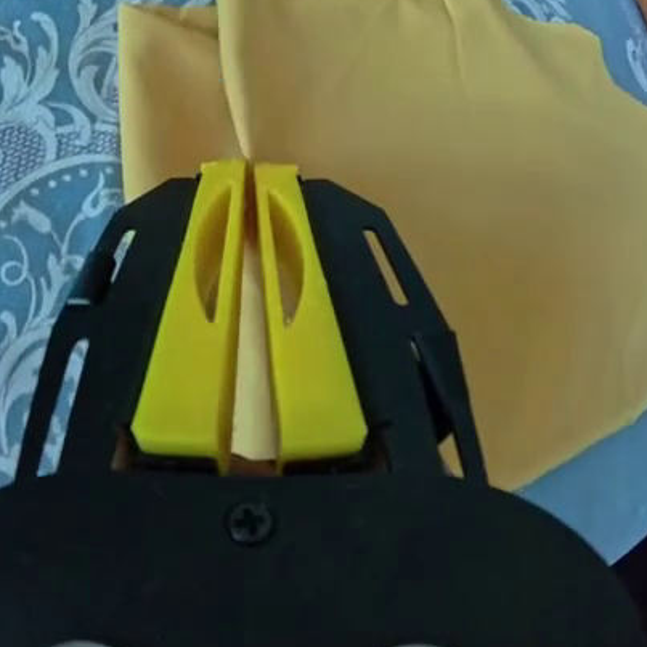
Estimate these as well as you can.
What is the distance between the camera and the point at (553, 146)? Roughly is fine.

That's 58 centimetres.

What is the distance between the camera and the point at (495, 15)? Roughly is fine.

That's 50 centimetres.

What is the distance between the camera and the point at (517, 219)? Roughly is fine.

That's 54 centimetres.

